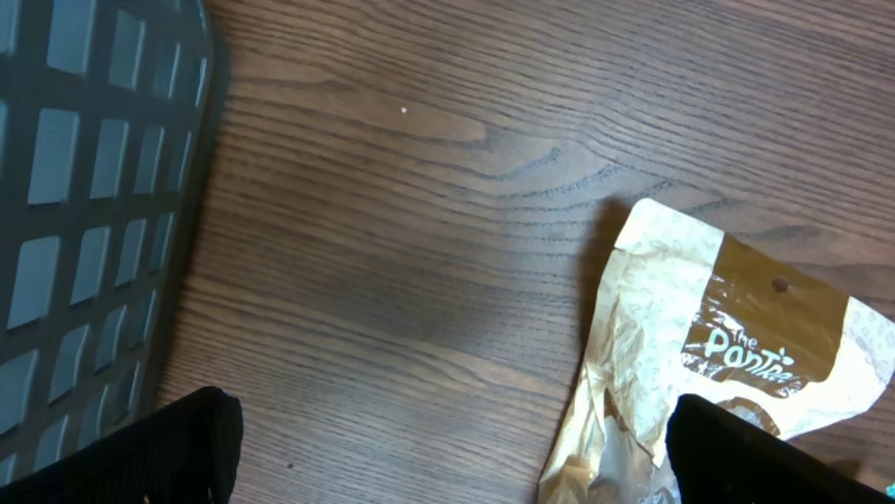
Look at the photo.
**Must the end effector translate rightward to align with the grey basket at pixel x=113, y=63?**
no

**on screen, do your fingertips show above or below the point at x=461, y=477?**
above

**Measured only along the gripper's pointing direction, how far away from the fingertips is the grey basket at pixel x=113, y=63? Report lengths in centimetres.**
7.8 centimetres

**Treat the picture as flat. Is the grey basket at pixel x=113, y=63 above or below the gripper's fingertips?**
above

